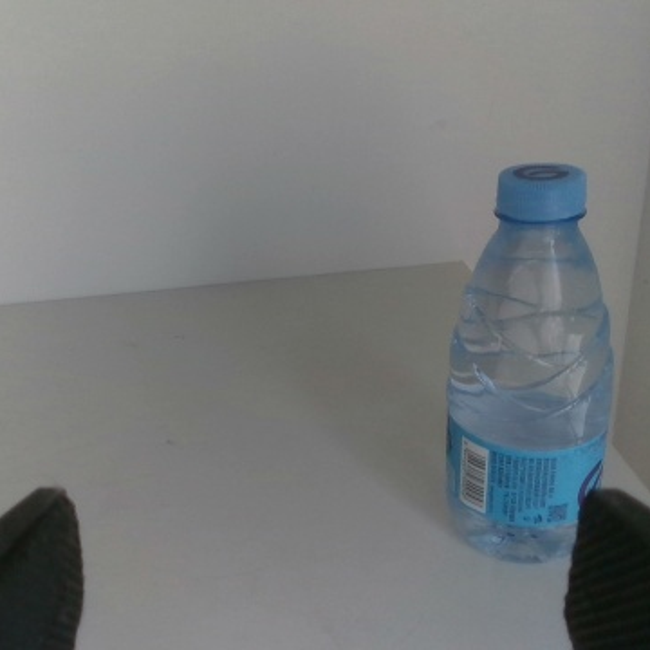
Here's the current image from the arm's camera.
- If you measured the bottle with a tape, what would you get along its longest side?
- 164 mm
- Quick one: depth of the blue cap?
- 299 mm
- What's the actual width across the blue cap?
- 31 mm
- Width of the bottle please.
- 62 mm
